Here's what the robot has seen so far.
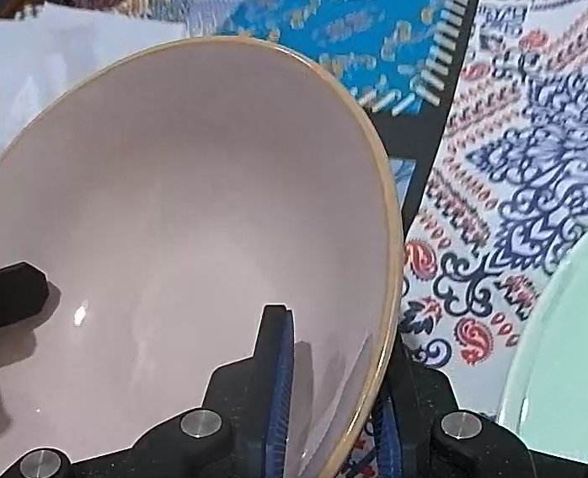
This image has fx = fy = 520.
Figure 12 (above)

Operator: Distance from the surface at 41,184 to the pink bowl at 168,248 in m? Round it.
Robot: 0.05 m
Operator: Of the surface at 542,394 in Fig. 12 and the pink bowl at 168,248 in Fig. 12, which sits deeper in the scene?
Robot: the pink bowl at 168,248 in Fig. 12
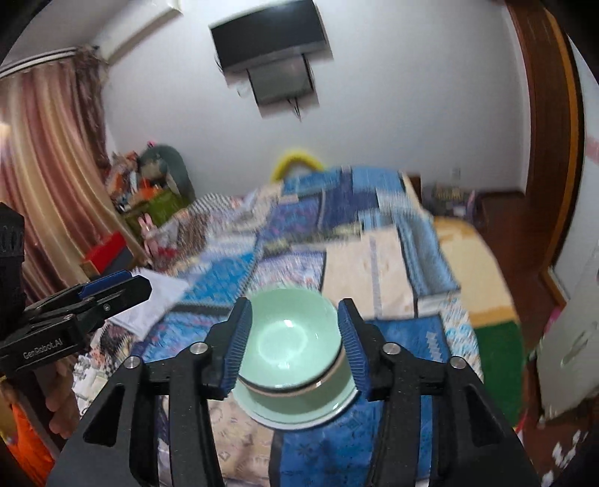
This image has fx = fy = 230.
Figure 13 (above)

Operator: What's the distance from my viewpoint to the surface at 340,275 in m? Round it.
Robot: 0.45 m
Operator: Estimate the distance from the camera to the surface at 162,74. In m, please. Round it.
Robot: 1.23 m
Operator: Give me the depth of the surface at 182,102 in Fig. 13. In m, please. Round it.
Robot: 1.39 m
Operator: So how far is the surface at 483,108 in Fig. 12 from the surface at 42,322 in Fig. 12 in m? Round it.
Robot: 0.21 m
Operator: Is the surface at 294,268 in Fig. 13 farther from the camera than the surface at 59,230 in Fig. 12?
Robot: yes
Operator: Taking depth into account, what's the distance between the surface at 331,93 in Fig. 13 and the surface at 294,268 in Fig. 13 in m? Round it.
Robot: 1.36 m
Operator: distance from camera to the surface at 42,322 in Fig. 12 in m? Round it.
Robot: 0.17 m
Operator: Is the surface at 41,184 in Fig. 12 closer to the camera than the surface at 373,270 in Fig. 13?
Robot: yes
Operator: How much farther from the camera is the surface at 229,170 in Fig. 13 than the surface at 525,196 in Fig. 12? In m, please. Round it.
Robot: 1.52 m
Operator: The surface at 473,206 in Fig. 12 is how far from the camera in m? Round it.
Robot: 0.20 m
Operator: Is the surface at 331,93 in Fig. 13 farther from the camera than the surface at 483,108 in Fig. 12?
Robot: yes
